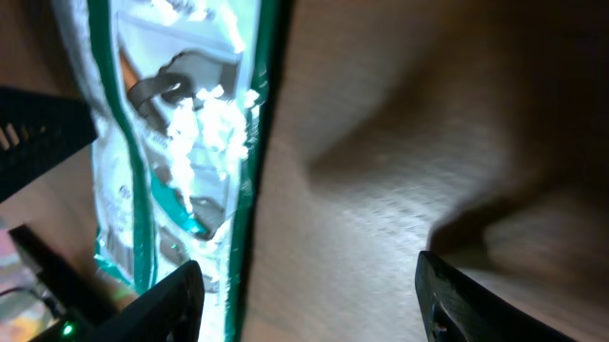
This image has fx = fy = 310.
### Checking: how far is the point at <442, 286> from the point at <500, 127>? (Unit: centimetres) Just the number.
4.2

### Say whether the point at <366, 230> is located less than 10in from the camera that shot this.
yes

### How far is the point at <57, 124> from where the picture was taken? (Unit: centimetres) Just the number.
14.9

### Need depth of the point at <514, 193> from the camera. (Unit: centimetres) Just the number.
7.9

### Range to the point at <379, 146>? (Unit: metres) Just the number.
0.094

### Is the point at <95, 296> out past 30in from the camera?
no

